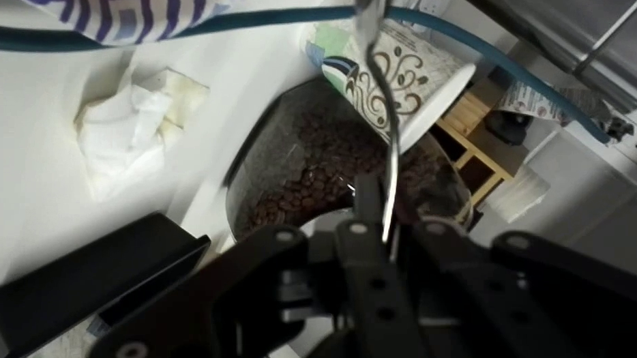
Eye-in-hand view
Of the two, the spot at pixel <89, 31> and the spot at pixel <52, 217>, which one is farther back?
spot at pixel <52, 217>
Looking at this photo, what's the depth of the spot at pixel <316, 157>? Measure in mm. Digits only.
404
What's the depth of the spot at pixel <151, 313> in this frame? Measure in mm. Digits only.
94
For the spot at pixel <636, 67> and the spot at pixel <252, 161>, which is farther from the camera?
spot at pixel <252, 161>
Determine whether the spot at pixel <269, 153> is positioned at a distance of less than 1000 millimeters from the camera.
Yep
